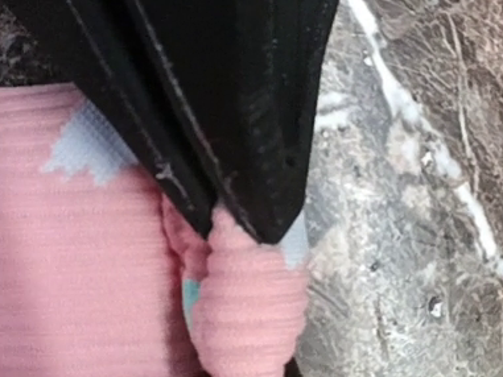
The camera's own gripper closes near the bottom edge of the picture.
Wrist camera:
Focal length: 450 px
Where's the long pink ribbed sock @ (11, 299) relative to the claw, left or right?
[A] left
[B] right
[A]
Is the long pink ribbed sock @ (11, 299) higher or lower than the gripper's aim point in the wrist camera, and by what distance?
Up by 0.8 inches.
